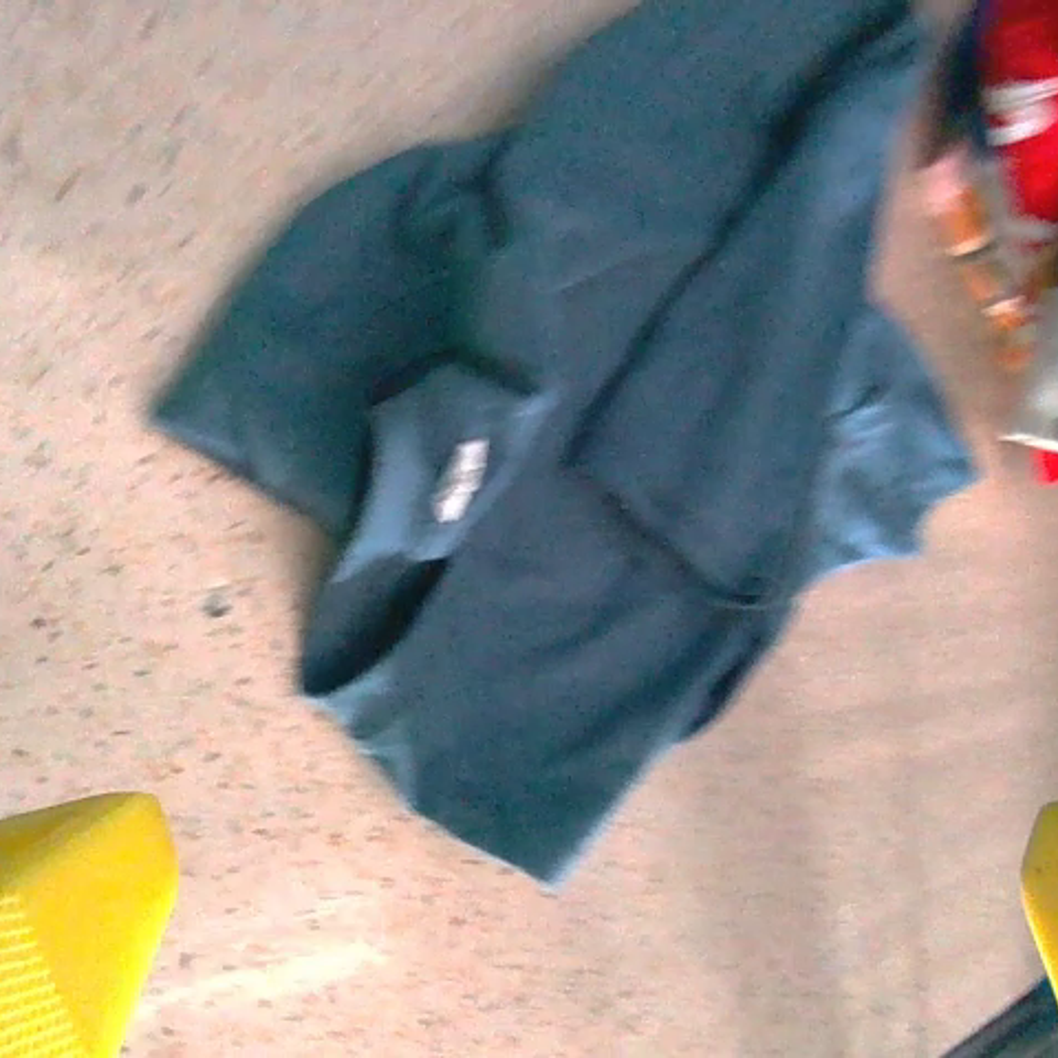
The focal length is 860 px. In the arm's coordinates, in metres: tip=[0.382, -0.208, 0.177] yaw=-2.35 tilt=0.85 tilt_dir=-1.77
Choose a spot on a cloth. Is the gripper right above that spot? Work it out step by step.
Cloth: at (571, 364)
Going straight down, the gripper lands at: (151, 644)
Error right in the image ~ 0.124 m
Error up in the image ~ 0.079 m
Image right, in the arm's axes = (cos(yaw), sin(yaw)) = (cos(-2.35), sin(-2.35)) = (-0.703, -0.711)
Image up, in the arm's axes = (-sin(yaw), cos(yaw)) = (0.711, -0.703)
Move = error right * image right + error up * image up = 0.124 * (-0.703, -0.711) + 0.079 * (0.711, -0.703) = (-0.031, -0.144) m
New position = tip + move = (0.382, -0.208) + (-0.031, -0.144) = (0.351, -0.352) m
Length of the move = sqrt((-0.031)**2 + (-0.144)**2) = 0.147 m
Lined up (within 0.02 m)? 0.147 >= 0.02, so no
